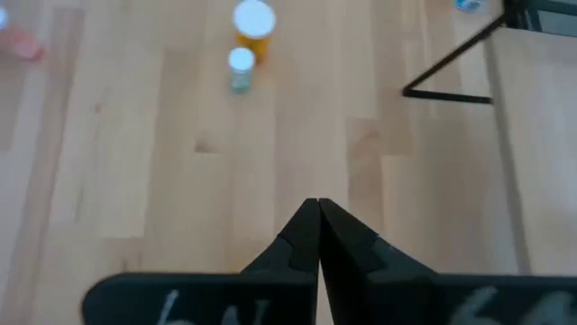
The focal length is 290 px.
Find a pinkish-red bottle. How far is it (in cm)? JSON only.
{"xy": [19, 43], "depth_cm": 30.5}
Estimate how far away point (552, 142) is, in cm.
25.5
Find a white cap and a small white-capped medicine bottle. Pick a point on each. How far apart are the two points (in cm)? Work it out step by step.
White cap: at (253, 16), depth ≈ 31.9 cm
Small white-capped medicine bottle: at (241, 57), depth ≈ 31.1 cm
Gap across the image ≈ 4.9 cm
Depth gap = 31.9 − 31.1 = 0.8 cm
Total distance = √(gap across the image² + depth gap²) = √(4.9² + 0.8²) = 5.0 cm
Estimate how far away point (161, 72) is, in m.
0.354
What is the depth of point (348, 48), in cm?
41.1
